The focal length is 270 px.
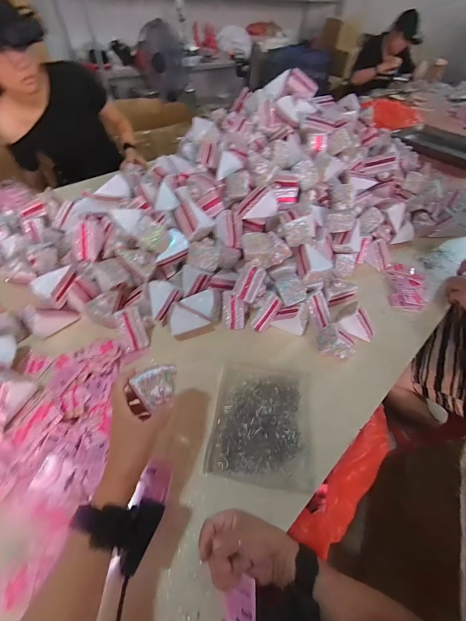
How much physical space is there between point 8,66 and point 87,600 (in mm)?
1280

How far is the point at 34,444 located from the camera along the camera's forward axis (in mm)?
437

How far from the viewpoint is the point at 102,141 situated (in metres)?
1.165

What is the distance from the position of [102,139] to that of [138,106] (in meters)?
1.334

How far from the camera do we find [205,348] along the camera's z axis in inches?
23.97

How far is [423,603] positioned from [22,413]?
1.530 meters

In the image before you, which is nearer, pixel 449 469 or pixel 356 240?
pixel 356 240

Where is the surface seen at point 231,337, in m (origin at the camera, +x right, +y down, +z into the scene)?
(-0.003, 0.063, 0.625)

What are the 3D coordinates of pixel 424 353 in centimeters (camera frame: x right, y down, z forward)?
(73.7, 16.7, 101.9)

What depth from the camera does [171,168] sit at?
0.787 metres

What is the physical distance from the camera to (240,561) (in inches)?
13.99

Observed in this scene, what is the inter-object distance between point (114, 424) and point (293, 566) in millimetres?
309

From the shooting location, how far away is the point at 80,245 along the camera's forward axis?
2.062 feet

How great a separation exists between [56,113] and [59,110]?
16 mm

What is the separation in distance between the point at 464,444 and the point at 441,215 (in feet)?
2.894

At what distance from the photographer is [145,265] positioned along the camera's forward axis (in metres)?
0.613

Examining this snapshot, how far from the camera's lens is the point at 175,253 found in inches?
23.89

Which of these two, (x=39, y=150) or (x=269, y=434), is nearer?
(x=269, y=434)

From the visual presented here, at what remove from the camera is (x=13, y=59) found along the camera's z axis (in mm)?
786

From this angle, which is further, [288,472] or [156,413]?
[288,472]

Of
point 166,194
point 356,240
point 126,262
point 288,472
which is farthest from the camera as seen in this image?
point 356,240

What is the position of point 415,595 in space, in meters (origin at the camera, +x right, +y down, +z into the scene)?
(0.703, 1.099, 1.023)

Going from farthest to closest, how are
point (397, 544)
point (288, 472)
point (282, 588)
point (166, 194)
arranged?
point (397, 544), point (166, 194), point (288, 472), point (282, 588)
